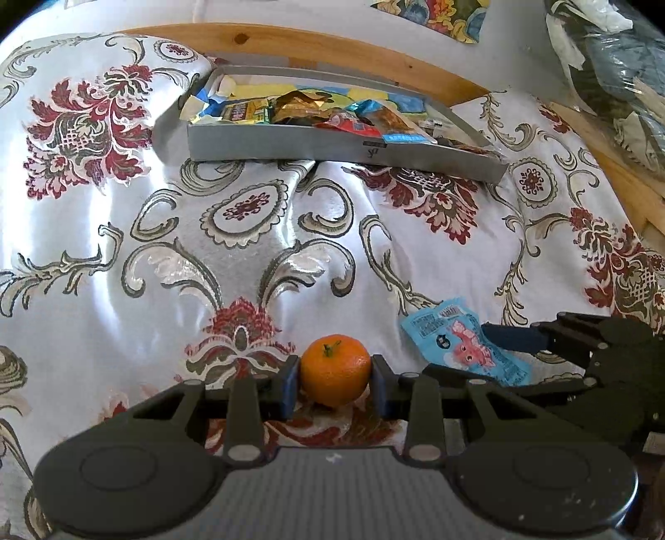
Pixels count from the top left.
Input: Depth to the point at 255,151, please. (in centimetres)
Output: roughly 24.9cm
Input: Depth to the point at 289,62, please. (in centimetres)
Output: roughly 38.8cm
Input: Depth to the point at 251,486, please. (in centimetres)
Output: roughly 4.9cm
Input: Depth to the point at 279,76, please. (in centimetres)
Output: roughly 39.2cm
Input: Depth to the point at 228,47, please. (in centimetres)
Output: roughly 34.7cm
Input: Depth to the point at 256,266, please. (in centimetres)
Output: roughly 18.6cm
